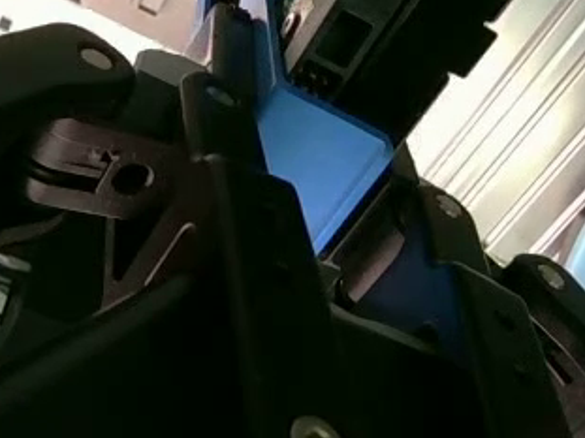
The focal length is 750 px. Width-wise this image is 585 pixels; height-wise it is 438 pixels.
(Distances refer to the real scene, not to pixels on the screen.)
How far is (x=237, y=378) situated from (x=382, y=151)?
72mm

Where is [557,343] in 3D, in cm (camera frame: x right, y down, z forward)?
(4.0, 1.9, 11.9)

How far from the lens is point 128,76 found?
0.108 metres

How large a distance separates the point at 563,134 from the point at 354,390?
20.31 inches

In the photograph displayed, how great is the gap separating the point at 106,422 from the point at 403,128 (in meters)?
0.090

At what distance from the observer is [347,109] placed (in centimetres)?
13.9

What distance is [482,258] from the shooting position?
0.403ft

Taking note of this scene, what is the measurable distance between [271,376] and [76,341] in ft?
0.064

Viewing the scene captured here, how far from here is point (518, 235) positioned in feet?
1.982

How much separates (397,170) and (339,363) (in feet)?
0.219

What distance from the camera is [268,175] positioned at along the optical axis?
0.099 meters

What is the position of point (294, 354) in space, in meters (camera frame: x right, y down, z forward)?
(0.000, 0.014, 0.077)

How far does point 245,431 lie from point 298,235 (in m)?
0.027

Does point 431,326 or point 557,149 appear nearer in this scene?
point 431,326

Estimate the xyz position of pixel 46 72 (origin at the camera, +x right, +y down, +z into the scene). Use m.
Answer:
(-0.033, -0.020, 0.098)

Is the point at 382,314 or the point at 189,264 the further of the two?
the point at 382,314

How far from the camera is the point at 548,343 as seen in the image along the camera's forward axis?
120mm

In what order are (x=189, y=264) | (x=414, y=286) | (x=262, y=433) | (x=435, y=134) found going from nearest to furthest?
(x=262, y=433), (x=189, y=264), (x=414, y=286), (x=435, y=134)

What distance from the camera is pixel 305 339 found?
0.263 feet

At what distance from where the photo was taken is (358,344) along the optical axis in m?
0.092

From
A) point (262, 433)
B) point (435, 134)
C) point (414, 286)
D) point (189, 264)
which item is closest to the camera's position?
point (262, 433)

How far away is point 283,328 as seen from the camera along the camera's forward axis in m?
0.079

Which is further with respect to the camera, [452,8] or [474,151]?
[474,151]
